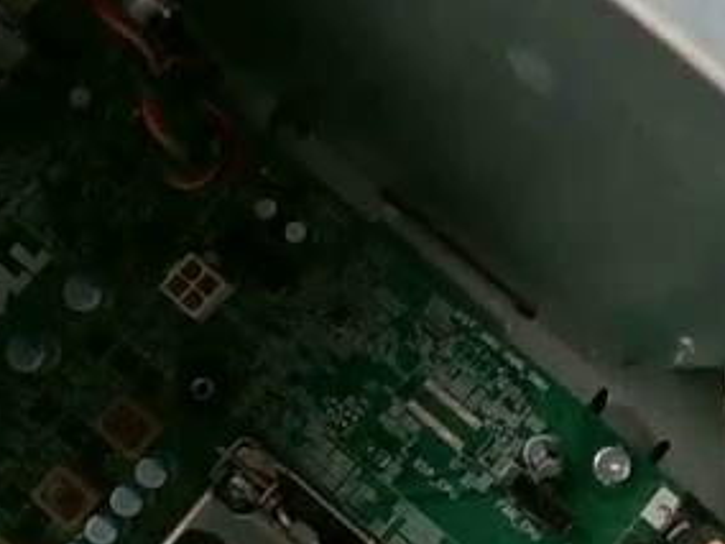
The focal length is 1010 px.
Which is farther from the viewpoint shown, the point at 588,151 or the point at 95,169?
the point at 95,169

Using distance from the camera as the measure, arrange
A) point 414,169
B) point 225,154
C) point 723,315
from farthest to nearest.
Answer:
point 225,154 > point 414,169 > point 723,315

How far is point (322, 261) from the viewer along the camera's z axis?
21.7cm

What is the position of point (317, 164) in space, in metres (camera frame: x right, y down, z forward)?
(-0.010, -0.024, 0.225)

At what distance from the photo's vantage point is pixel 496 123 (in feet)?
0.423

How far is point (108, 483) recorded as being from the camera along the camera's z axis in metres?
0.210

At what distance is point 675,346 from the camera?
15.8 cm

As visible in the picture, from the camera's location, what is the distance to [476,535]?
0.697ft

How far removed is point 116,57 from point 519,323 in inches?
4.12

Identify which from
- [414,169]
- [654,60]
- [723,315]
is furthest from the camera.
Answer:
[414,169]

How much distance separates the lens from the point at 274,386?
215 millimetres

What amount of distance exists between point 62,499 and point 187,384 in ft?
0.108

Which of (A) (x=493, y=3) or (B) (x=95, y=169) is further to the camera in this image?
(B) (x=95, y=169)

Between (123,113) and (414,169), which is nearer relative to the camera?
(414,169)

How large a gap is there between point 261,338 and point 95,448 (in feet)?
0.133

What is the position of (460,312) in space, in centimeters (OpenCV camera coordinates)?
(2.1, 0.9, 21.7)

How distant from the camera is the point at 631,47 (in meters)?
0.082

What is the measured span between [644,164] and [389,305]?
119 mm

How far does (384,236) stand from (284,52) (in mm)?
50

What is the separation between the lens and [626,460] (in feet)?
0.694

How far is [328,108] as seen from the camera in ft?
0.667

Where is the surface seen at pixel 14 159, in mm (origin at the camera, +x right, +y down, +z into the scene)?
(-74, -24, 218)
